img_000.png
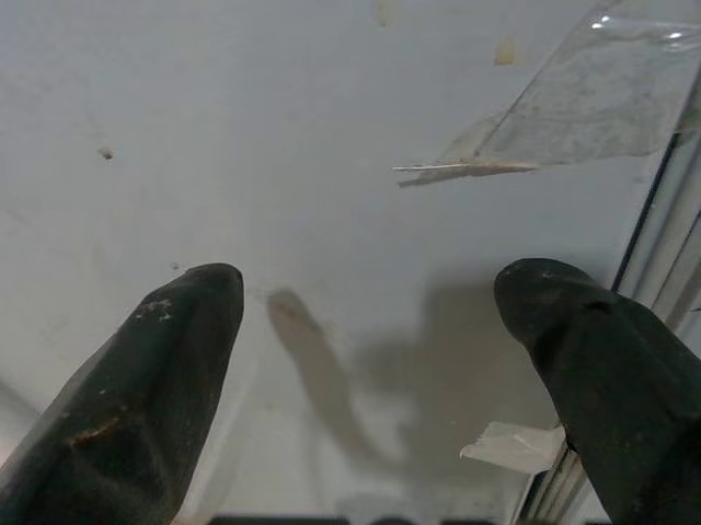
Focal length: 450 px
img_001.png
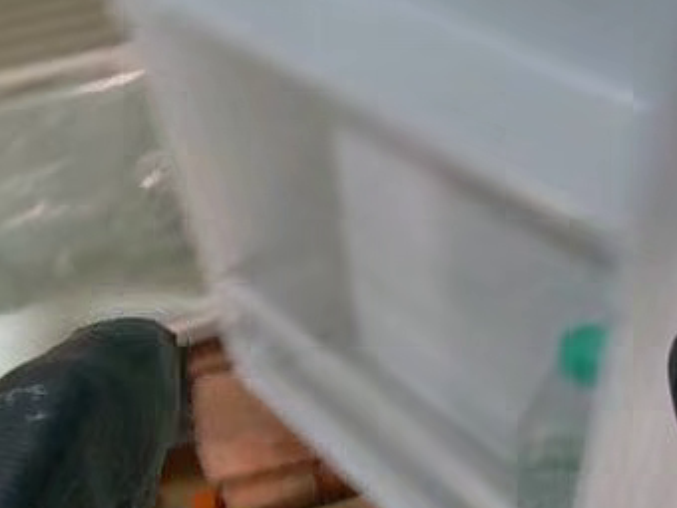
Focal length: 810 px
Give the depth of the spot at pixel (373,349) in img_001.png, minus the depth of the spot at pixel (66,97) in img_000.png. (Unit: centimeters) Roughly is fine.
50 centimetres
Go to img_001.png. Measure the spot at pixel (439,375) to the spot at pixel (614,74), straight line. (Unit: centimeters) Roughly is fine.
About 29 centimetres
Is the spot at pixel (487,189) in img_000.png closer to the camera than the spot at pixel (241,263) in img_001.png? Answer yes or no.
Yes
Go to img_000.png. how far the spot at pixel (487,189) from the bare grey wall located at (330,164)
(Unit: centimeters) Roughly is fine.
About 4 centimetres
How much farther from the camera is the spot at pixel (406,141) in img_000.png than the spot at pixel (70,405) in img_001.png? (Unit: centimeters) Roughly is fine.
3 centimetres
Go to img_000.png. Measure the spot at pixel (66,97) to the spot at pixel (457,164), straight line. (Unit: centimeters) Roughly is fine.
About 10 centimetres
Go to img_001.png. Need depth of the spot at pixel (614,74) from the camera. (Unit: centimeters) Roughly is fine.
About 30 centimetres
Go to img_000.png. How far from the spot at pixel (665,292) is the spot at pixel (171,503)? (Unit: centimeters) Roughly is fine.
About 12 centimetres
